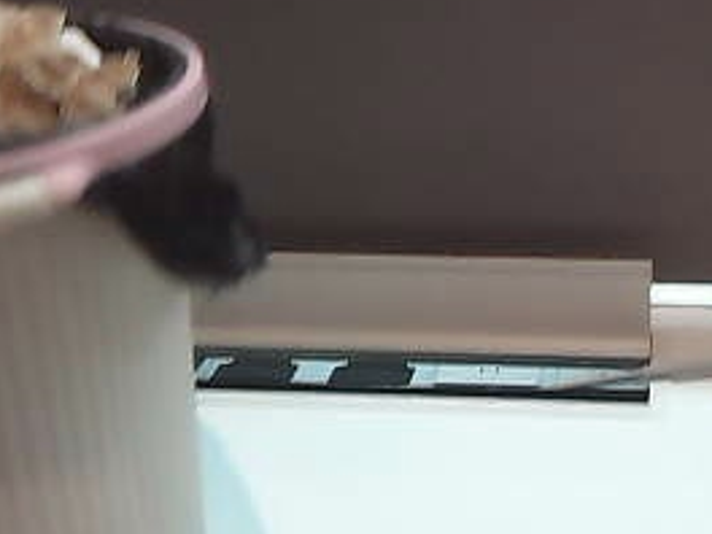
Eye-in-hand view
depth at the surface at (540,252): 85.2 centimetres
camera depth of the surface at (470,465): 70.5 centimetres
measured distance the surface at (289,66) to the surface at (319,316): 17.6 centimetres
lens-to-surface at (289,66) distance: 83.0 centimetres
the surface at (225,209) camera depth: 50.8 centimetres
